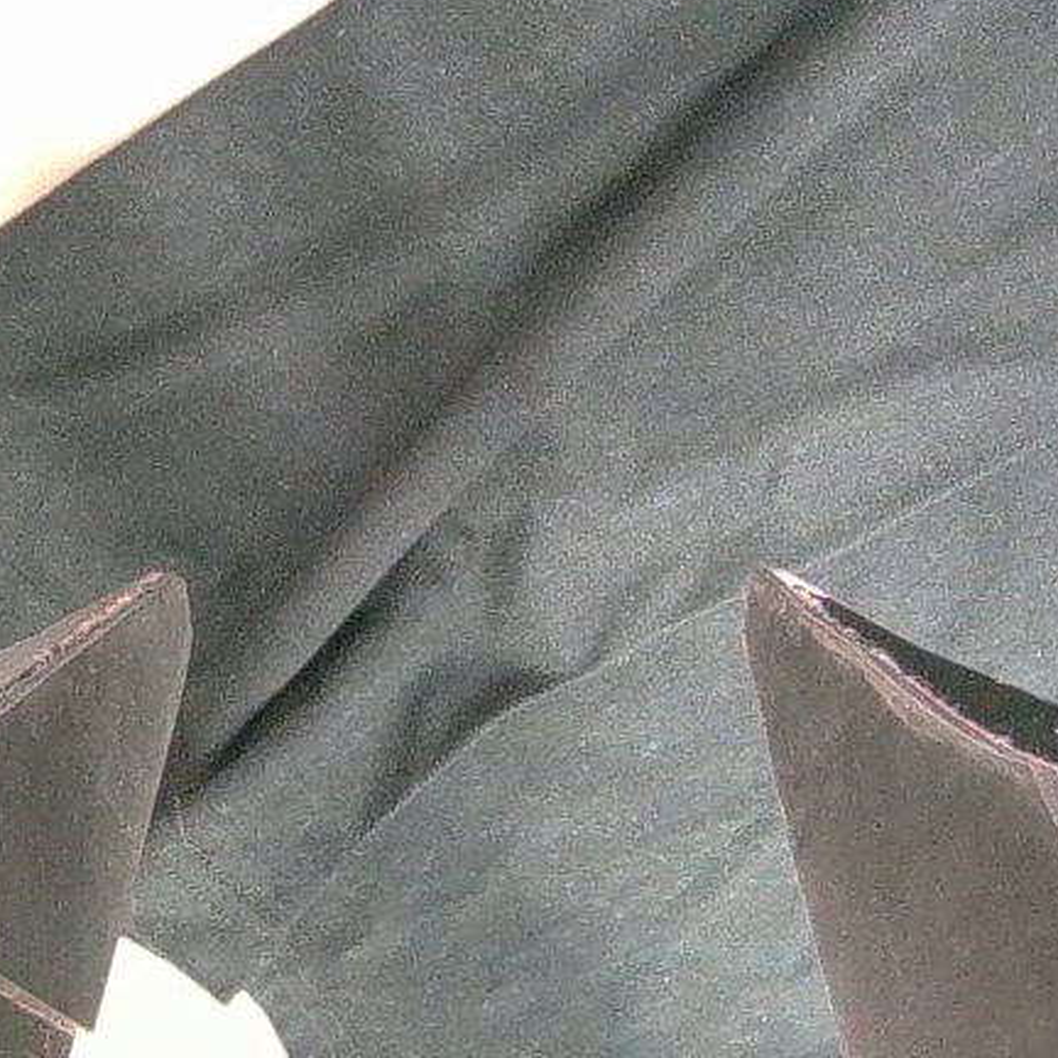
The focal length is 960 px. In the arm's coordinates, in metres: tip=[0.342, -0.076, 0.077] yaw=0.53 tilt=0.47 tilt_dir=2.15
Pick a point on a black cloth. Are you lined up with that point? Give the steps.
Black cloth: at (674, 238)
Going straight down, the gripper lands at: (471, 460)
Gap right in the picture ≈ 0.038 m
Gap up in the picture ≈ 0.045 m
Picture right, in the arm's axes = (cos(yaw), sin(yaw)) = (cos(0.53), sin(0.53)) = (0.863, 0.506)
Picture up, in the arm's axes = (-sin(yaw), cos(yaw)) = (-0.506, 0.863)
Move = gap right × picture right + gap up × picture up = 0.038 × (0.863, 0.506) + 0.045 × (-0.506, 0.863) = (0.010, 0.058) m
Goal = tip + move = (0.342, -0.076) + (0.010, 0.058) = (0.352, -0.018) m
Length of the move = √(0.010² + 0.058²) = 0.059 m
Lined up (within 0.02 m)? 0.059 ≥ 0.02, so no
